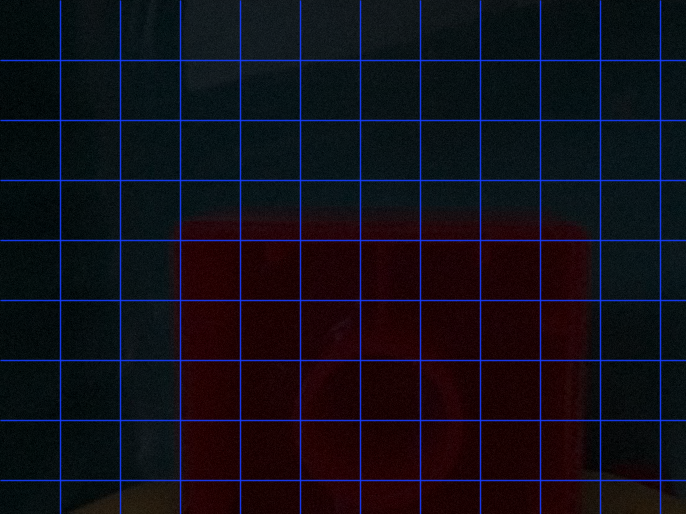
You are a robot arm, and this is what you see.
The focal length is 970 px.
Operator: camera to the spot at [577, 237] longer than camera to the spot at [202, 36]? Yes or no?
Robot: no
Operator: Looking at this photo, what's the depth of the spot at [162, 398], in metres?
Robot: approximately 0.162 metres
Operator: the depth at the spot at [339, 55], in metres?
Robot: approximately 0.149 metres
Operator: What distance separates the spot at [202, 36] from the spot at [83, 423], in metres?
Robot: approximately 0.063 metres
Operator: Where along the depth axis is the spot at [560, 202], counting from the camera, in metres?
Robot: approximately 0.148 metres
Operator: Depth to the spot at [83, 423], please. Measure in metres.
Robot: approximately 0.153 metres
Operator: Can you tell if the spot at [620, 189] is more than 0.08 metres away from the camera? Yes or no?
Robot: yes
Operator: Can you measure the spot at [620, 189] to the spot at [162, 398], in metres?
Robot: approximately 0.080 metres
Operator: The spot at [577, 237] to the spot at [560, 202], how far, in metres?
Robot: approximately 0.080 metres
